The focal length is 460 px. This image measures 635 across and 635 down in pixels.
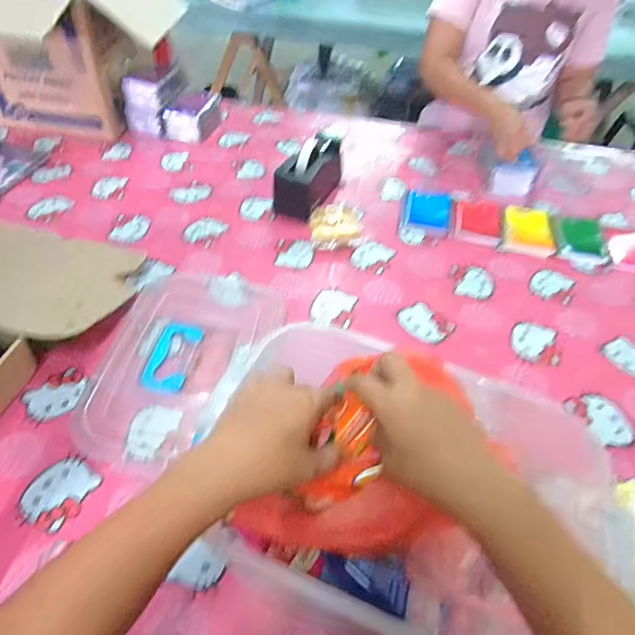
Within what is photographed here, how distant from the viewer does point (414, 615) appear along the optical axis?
0.46m

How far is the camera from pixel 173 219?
890 mm

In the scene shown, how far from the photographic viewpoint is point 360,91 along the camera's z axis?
2597mm

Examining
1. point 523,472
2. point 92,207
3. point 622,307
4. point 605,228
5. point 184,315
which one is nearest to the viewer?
point 523,472

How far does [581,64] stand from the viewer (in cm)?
116.1

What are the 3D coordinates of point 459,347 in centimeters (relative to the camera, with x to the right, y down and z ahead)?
(21.7, 4.6, 71.5)

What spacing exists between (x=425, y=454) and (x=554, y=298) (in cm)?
60.8

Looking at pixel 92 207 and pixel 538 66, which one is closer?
pixel 92 207

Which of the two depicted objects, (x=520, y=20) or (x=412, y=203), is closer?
(x=412, y=203)

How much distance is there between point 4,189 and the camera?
925 millimetres

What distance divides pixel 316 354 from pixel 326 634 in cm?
27.8

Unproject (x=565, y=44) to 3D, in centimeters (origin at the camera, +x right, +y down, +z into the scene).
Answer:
(56.7, -62.7, 109.4)

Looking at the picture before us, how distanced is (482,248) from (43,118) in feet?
3.52

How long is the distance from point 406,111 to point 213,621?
262.8cm

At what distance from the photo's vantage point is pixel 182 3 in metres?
1.93

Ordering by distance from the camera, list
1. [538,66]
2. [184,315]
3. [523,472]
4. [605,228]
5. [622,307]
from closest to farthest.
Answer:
[523,472] < [184,315] < [622,307] < [605,228] < [538,66]

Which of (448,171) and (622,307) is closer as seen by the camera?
(622,307)

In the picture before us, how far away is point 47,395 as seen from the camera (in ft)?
1.97

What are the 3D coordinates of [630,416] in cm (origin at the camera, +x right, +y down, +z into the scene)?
(43.9, 14.0, 66.7)

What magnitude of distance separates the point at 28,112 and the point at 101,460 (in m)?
0.97

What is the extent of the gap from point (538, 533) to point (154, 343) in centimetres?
54.2

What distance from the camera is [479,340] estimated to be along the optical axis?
28.80 inches

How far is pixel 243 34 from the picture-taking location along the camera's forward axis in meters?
2.06
